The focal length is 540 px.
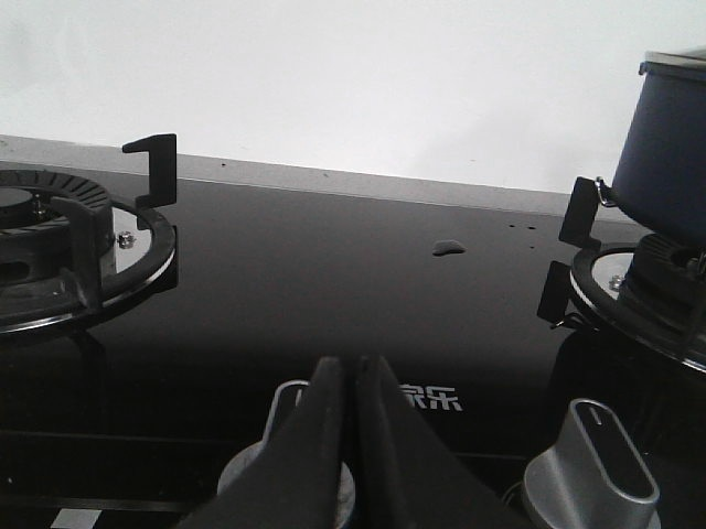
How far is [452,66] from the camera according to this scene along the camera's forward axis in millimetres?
534

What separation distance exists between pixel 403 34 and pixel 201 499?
45.1 cm

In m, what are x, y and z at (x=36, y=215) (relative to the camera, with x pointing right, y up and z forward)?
(-0.177, 0.015, 0.307)

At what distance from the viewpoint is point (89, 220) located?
0.240 meters

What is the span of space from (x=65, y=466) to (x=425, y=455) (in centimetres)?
16.3

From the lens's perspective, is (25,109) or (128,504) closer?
(128,504)

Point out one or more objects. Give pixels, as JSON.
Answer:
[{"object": "hob", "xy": [447, 248]}]

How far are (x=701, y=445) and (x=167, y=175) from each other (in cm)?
33.5

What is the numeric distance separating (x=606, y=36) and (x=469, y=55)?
0.133 meters

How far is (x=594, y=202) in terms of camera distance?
0.372 meters

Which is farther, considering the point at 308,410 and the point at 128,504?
the point at 128,504

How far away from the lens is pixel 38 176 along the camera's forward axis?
1.152 feet

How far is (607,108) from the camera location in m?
0.560

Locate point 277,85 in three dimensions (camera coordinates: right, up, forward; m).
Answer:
(-0.074, 0.153, 0.530)

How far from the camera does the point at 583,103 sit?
556 millimetres

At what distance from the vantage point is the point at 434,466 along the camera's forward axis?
74 mm

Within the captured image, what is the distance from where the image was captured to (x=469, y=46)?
0.528 m

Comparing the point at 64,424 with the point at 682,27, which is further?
the point at 682,27
